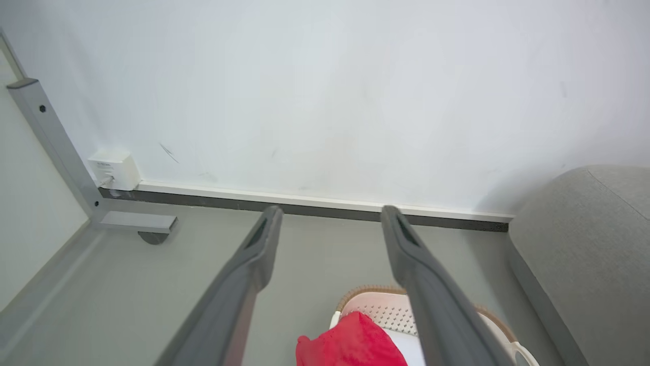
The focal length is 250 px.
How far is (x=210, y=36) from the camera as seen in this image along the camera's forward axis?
0.469 metres

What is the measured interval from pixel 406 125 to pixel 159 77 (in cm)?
55.1

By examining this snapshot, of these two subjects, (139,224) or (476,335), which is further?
(139,224)

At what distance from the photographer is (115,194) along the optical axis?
2.262 ft

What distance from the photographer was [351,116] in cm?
56.4

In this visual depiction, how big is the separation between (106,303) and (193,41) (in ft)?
1.857

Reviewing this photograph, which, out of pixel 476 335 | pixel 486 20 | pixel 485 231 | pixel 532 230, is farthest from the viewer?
pixel 485 231

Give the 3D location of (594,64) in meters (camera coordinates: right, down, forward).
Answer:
(0.558, -0.269, 0.478)

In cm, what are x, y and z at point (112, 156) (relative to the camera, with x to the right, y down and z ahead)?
(-53.5, -9.4, 60.8)

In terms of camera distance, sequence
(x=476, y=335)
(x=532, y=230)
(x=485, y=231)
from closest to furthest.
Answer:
(x=476, y=335)
(x=532, y=230)
(x=485, y=231)

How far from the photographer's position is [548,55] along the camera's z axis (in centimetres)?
47.4

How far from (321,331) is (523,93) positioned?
66.7cm

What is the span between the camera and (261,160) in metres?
0.641

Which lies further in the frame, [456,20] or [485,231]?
[485,231]

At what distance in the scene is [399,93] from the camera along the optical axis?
1.741 ft

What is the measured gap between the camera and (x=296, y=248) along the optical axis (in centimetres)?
66.3

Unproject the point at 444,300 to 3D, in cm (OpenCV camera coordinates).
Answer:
(3.1, 2.8, 6.4)

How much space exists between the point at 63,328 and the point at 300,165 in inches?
23.40

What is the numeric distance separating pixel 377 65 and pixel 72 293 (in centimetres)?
80.1

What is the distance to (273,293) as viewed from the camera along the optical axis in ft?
1.846

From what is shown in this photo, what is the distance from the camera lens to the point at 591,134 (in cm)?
57.6

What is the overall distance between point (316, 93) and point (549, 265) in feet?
1.997
